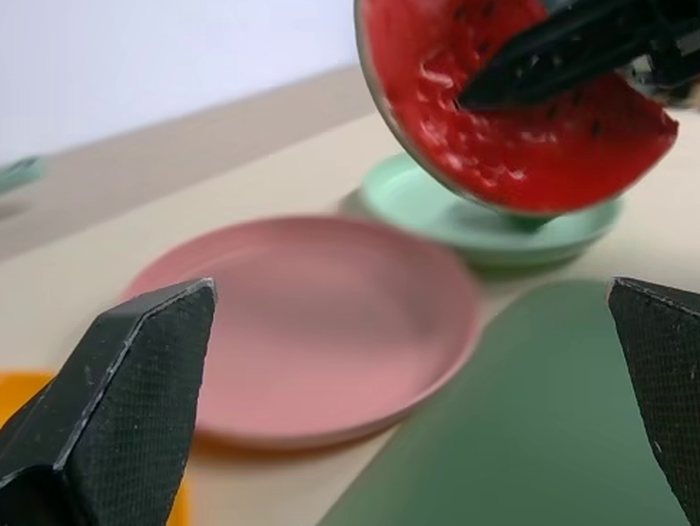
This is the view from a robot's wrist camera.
(1) Find the depth of the surface at x=613, y=220. Measure in mm. Digits only.
Solution: 394
(2) Does the camera see the surface at x=616, y=89 from a shorter distance than the surface at x=110, y=509?
Solution: Nope.
(3) Compared with the surface at x=601, y=247, is the surface at x=355, y=324 closer to the camera?
Solution: Yep.
